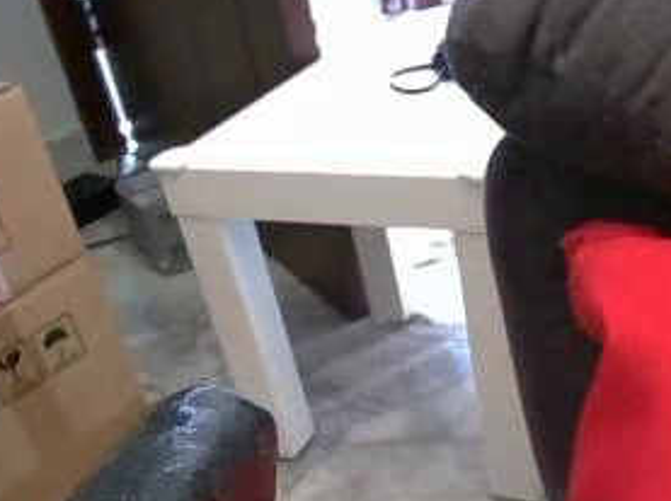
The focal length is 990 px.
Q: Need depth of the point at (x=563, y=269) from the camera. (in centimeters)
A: 45.5 cm.
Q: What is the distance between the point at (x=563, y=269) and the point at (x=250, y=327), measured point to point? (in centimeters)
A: 55.1 cm.
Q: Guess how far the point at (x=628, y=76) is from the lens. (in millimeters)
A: 373 mm.
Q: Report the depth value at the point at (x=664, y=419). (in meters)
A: 0.330 m.
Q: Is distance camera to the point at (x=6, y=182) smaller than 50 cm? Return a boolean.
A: False
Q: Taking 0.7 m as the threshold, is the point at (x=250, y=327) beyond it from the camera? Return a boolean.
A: True
